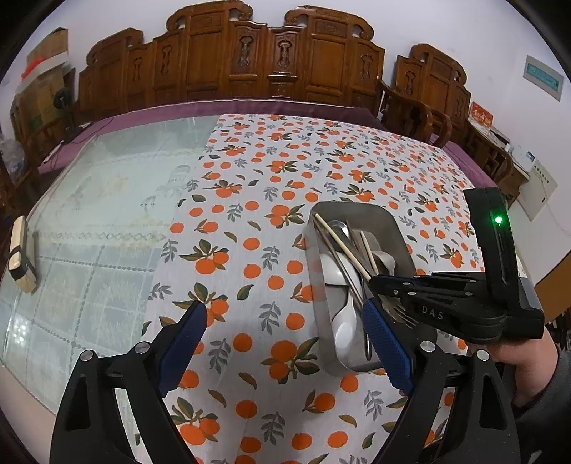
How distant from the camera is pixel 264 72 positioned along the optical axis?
957 millimetres

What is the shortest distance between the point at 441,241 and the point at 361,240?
0.186m

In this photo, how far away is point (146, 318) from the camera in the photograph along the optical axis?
0.696 ft

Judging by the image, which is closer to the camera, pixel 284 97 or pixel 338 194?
pixel 338 194

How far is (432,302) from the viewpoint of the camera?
125mm

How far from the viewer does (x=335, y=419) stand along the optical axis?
0.555 feet

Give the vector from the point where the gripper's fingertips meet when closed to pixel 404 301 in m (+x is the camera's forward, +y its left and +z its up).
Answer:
(0.022, -0.096, -0.012)

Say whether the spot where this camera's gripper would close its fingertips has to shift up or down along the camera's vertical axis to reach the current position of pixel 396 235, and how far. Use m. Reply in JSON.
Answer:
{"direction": "up", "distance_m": 0.046}

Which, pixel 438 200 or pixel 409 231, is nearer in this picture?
pixel 409 231

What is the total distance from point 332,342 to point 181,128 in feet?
2.084

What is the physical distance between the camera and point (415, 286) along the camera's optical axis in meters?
0.168

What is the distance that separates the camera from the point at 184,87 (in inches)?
37.66

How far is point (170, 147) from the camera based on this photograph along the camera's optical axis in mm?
449

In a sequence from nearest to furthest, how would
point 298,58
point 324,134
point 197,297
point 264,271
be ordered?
1. point 197,297
2. point 264,271
3. point 324,134
4. point 298,58

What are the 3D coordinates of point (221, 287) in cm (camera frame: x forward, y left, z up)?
(25.2, 7.6, -5.4)

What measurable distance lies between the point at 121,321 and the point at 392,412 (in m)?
0.344

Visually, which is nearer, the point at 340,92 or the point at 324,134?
the point at 324,134

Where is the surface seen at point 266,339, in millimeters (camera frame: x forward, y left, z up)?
(220, 20, -105)

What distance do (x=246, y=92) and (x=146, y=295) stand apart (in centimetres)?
121.5

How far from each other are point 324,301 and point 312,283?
1.98 inches

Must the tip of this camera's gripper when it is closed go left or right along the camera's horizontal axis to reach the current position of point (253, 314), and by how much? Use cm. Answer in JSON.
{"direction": "left", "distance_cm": 3.5}

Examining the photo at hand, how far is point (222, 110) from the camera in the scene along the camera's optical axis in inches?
35.02

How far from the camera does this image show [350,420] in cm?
16.8

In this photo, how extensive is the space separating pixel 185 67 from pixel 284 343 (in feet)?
4.701

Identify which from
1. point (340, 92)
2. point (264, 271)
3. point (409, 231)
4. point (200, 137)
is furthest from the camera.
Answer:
point (340, 92)

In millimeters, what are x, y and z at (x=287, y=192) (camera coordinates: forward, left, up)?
(366, -4, 85)

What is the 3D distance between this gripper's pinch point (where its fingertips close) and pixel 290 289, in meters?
0.132
